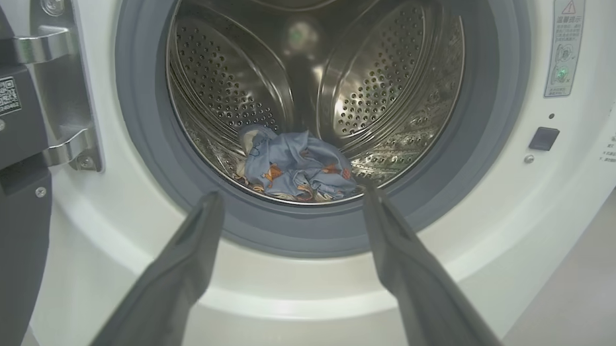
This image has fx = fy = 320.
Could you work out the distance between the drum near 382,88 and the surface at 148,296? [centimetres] 60 cm
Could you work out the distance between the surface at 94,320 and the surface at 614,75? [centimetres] 54 cm
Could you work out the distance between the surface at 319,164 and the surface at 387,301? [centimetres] 18 cm
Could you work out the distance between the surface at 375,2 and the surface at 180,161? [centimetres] 44 cm
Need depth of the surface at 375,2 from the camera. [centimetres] 53 cm
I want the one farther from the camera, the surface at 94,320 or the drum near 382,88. The drum near 382,88
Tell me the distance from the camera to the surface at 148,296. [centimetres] 7 cm
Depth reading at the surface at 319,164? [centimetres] 43 cm
